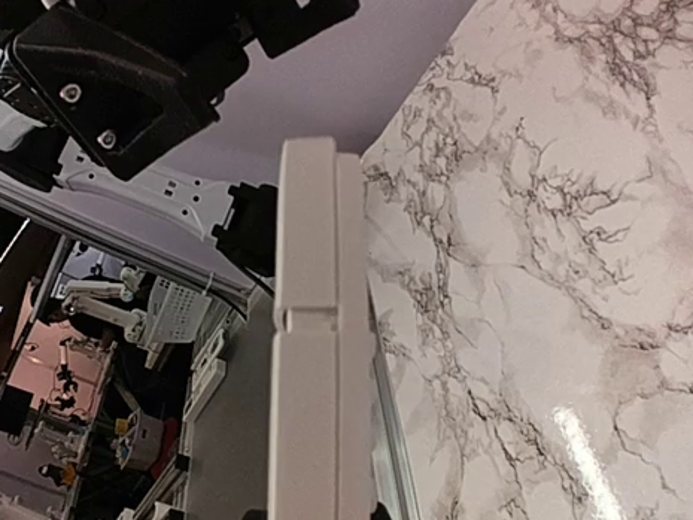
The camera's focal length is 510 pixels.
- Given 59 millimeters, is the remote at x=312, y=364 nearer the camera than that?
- no
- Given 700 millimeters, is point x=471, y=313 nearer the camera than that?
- yes
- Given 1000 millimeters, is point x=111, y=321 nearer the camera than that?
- no
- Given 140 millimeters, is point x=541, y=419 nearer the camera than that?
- no
